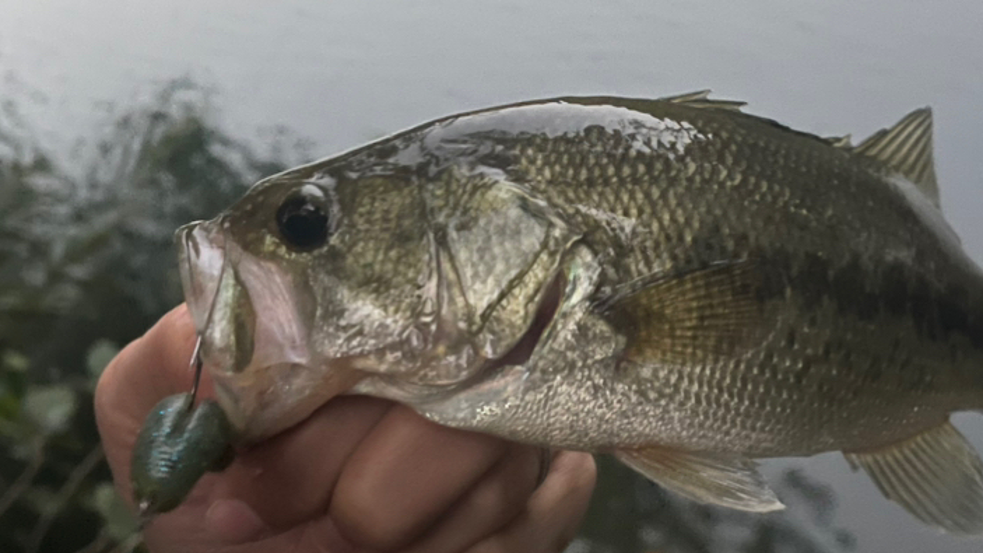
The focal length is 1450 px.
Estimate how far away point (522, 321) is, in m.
0.291
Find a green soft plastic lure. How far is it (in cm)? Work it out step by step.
Position in the image: (178, 451)
Edge pixels: (137, 511), (213, 402)
Apparent size = √((213 - 137)² + (511 - 402)²) = 133 px
Actual size ≈ 2.4 cm
Depth = focal length · actual size / apparent size = 1450 · 2.4 / 133 = 26.2 cm
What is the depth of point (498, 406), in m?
0.292
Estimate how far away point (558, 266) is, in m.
0.292
